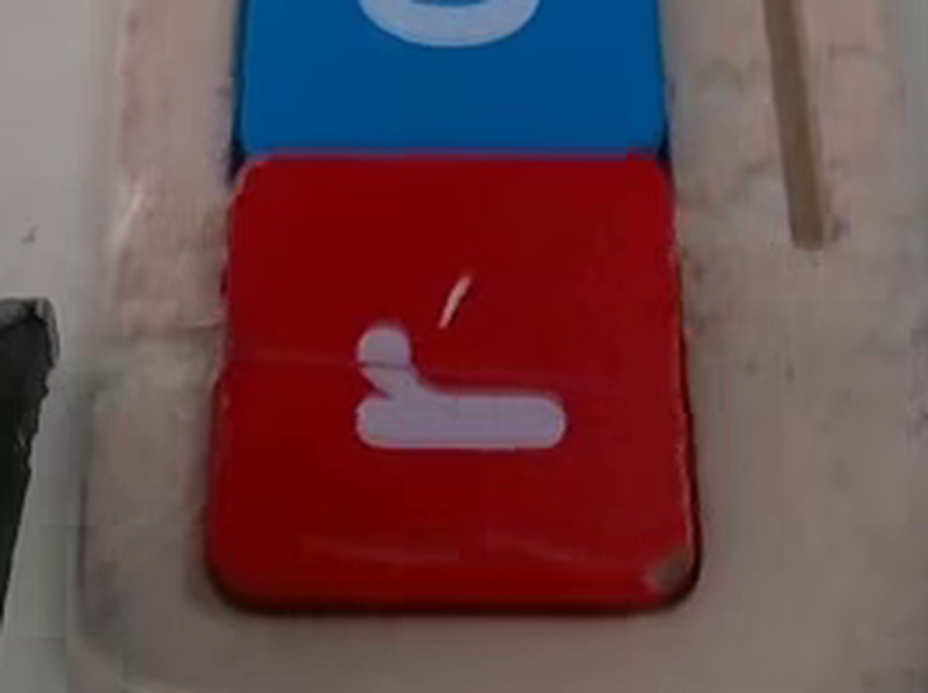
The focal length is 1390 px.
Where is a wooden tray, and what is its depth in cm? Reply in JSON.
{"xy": [712, 71], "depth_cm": 10.9}
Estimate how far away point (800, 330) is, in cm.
10.0
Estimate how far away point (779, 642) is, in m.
0.092
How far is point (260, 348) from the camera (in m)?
0.096
